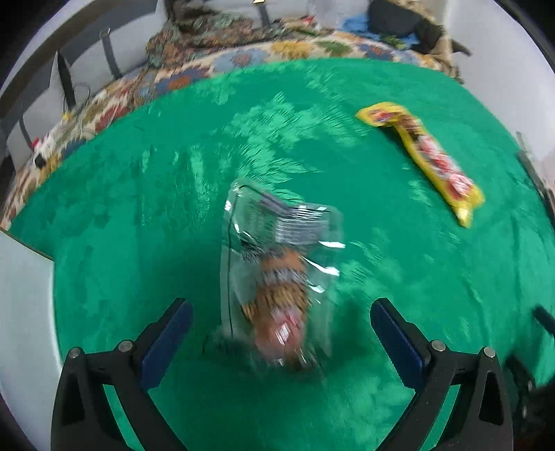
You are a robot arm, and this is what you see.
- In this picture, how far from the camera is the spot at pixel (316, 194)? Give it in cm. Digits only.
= 15.5
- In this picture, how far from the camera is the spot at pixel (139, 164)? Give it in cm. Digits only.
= 17.9
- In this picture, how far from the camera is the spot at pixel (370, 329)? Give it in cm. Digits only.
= 11.8
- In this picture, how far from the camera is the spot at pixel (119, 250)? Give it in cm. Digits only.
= 14.4
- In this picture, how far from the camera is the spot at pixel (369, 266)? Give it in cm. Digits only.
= 13.4
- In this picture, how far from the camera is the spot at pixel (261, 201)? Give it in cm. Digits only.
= 12.9
